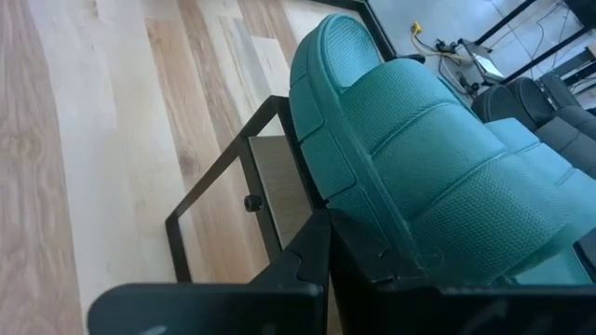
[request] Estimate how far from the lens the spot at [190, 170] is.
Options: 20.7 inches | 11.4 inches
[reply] 11.4 inches
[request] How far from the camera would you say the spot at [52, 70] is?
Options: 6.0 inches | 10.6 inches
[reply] 10.6 inches
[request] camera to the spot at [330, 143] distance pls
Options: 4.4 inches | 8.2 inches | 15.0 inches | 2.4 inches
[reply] 4.4 inches
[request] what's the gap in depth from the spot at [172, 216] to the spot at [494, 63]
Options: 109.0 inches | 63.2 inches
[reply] 109.0 inches
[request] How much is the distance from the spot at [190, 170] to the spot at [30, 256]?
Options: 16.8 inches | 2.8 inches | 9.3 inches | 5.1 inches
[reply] 5.1 inches
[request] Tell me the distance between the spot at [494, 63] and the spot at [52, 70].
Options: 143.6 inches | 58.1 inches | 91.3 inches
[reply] 143.6 inches
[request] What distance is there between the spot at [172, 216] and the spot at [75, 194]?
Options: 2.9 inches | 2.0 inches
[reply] 2.9 inches
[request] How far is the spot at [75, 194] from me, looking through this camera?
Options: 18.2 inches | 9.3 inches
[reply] 9.3 inches
